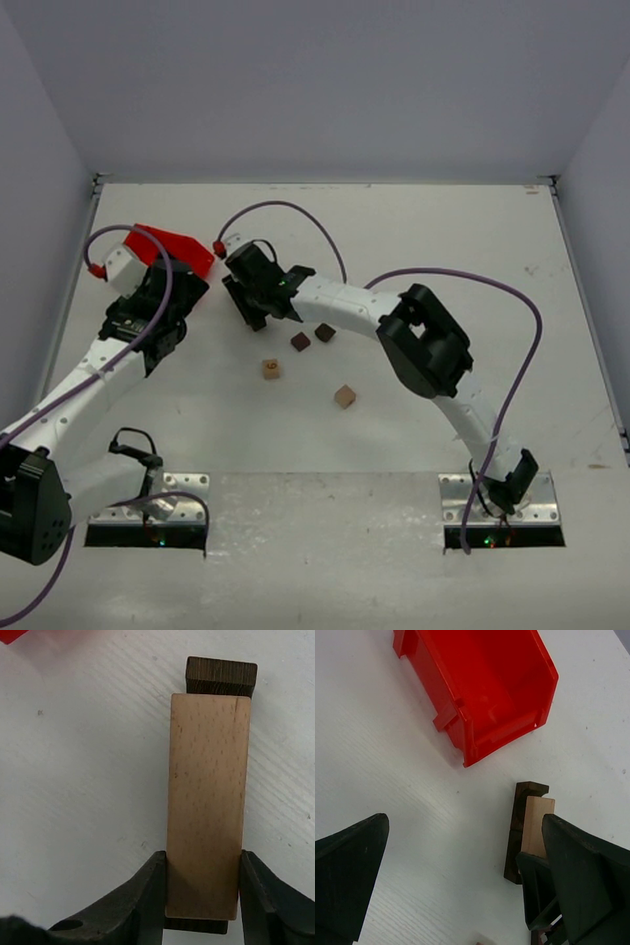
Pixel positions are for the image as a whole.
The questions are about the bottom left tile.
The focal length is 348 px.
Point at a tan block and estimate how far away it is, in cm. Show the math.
Pixel: (210, 769)
Opposite edges: (200, 918), (211, 695)
Apparent size = √((211 - 200)² + (918 - 695)²) = 223 px
Physical size ≈ 9.1 cm
Depth = focal length · physical size / apparent size = 348 · 9.1 / 223 = 14.2 cm
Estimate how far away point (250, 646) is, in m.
0.171
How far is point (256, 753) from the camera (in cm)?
17.6
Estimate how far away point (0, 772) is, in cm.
17.9
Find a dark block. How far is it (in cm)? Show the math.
Pixel: (221, 677)
Opposite edges: (185, 674), (255, 678)
Apparent size = √((255 - 185)² + (678 - 674)²) = 70 px
Physical size ≈ 3.0 cm
Depth = focal length · physical size / apparent size = 348 · 3.0 / 70 = 14.9 cm
